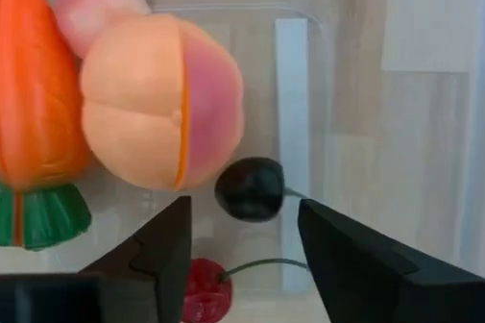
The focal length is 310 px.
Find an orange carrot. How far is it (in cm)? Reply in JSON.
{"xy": [25, 144], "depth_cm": 9.4}
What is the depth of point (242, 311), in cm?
13.6
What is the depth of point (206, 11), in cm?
12.1
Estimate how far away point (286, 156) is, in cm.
12.7
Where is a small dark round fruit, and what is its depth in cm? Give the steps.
Location: (249, 189)
Edges: (215, 189), (284, 189)
Span in the image = 284 - 215 = 69 px
Physical span ~ 2.6 cm
Depth = focal length * physical span / span in the image = 310 * 2.6 / 69 = 11.7 cm
